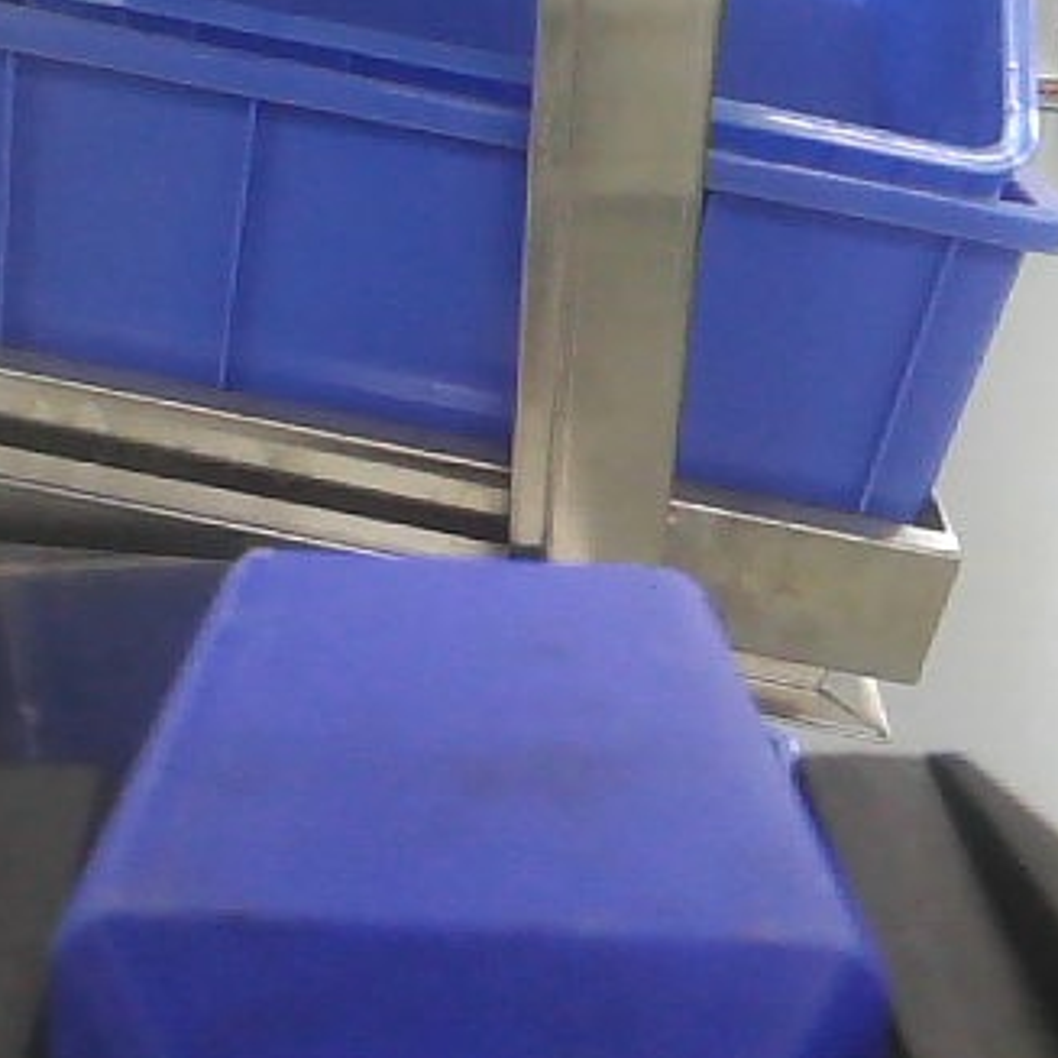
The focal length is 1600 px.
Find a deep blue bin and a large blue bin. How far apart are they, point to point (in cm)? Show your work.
Deep blue bin: at (461, 952), depth ≈ 7.7 cm
Large blue bin: at (260, 224), depth ≈ 65.5 cm
Gap in the image plane ≈ 13.5 cm
Depth gap = 65.5 - 7.7 = 57.8 cm
Straight-line distance = √(gap in the image plane² + depth gap²) = √(13.5² + 57.8²) = 59.4 cm
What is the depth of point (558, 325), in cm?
58.6
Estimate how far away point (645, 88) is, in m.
0.540
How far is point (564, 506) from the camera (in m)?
0.616
